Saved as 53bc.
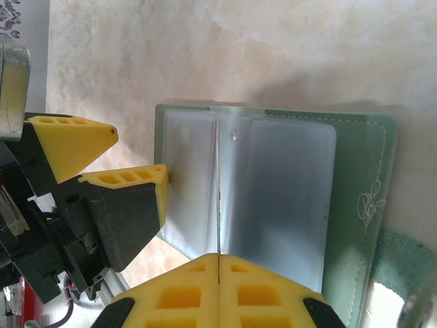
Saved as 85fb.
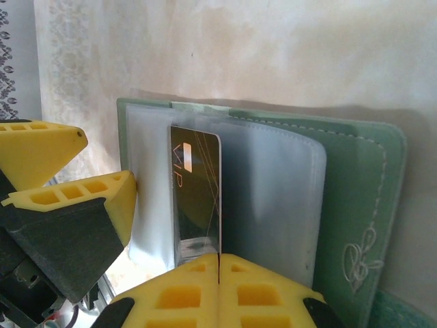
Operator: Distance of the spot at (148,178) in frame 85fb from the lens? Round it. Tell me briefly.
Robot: 0.15 m.
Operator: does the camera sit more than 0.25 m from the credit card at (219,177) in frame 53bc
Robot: no
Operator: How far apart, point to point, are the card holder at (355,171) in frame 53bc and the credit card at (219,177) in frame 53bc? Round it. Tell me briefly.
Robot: Looks like 0.07 m.
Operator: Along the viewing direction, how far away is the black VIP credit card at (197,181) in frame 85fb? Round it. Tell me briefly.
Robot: Estimated at 0.11 m.
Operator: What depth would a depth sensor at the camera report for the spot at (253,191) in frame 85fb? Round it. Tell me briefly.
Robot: About 0.09 m from the camera.
